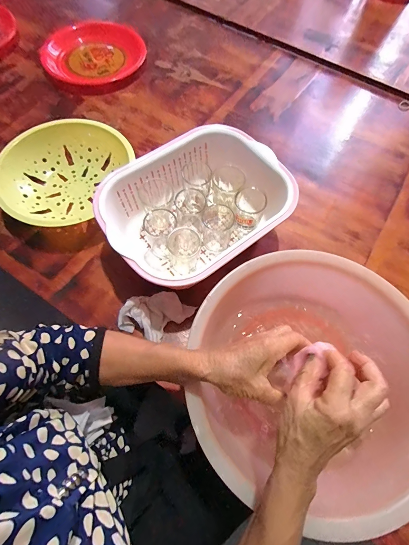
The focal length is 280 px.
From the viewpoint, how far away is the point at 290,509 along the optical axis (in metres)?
0.241

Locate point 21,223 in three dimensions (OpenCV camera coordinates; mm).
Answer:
(-346, -92, 522)

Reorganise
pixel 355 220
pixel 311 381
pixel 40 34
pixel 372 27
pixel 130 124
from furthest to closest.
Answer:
pixel 372 27, pixel 40 34, pixel 130 124, pixel 355 220, pixel 311 381

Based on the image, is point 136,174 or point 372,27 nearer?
point 136,174

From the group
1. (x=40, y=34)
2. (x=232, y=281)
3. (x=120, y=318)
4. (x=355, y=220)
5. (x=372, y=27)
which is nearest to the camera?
(x=232, y=281)

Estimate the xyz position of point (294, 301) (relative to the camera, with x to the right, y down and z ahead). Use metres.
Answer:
(0.156, 0.051, 0.481)

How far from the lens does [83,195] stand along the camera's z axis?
1.861 feet

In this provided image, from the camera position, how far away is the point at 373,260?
1.745 feet

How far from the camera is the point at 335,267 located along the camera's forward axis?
1.344 feet

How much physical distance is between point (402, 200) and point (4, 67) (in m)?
1.043

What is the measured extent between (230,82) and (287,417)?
0.795 m

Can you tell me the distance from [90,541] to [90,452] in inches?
3.13

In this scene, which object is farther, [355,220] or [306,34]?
[306,34]

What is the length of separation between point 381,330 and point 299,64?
2.527 ft

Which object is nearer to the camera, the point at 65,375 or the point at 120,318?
the point at 65,375

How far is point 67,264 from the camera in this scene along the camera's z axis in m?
0.510

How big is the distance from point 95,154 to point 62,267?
0.263m

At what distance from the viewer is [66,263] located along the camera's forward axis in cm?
51.2

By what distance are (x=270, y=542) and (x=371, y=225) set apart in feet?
1.765

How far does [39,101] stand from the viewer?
0.673 m

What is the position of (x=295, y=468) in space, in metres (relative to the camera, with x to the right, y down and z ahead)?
(0.081, 0.175, 0.247)

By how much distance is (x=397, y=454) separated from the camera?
341 mm

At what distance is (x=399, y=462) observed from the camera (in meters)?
0.333
